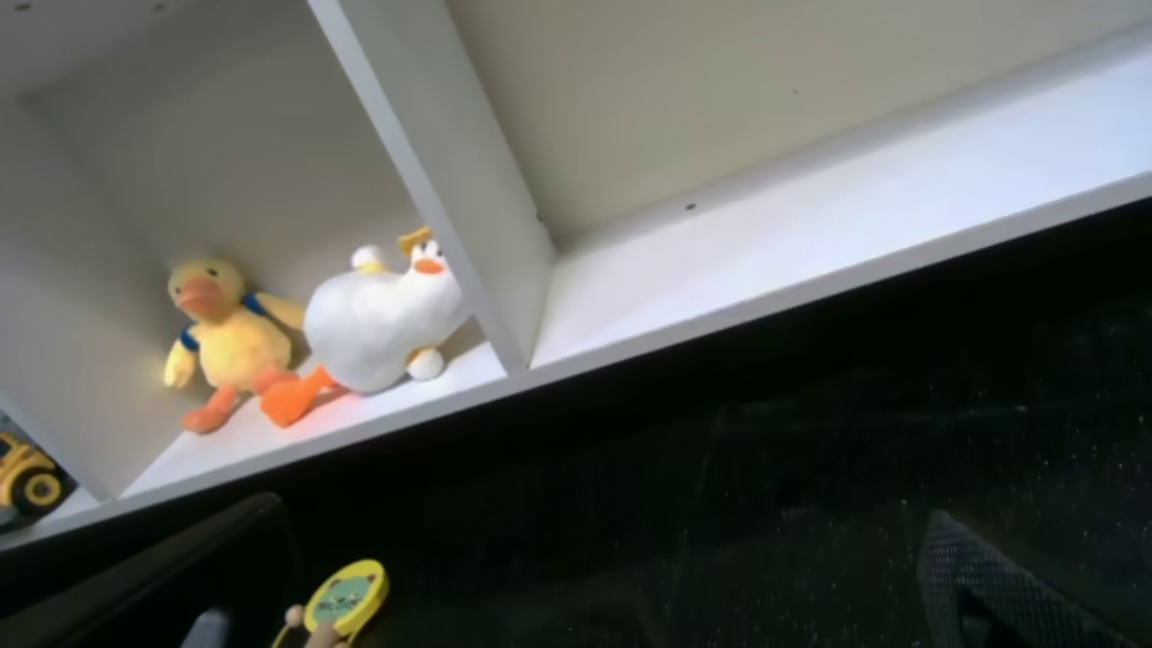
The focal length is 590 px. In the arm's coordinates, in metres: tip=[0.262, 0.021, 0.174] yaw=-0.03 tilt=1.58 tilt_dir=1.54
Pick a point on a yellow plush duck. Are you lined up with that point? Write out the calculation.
Yellow plush duck: pixel (238, 341)
Where the gripper would land if lowered vertically: below the picture
Error right in the picture ≈ -0.295 m
Error up in the picture ≈ 0.311 m
Picture right, in the arm's axes = (cos(yaw), sin(yaw)) = (cos(-0.03), sin(-0.03)) = (1.000, -0.030)
Picture up, in the arm's axes = (-sin(yaw), cos(yaw)) = (0.030, 1.000)
Move = error right · picture right + error up · picture up = -0.295 · (1.000, -0.030) + 0.311 · (0.030, 1.000) = (-0.286, 0.320) m
Goal = tip + move = (0.262, 0.021) + (-0.286, 0.320) = (-0.024, 0.341) m
Length of the move = √((-0.286)² + 0.320²) = 0.429 m
Lined up (within 0.02 m)? 0.429 ≥ 0.02, so no
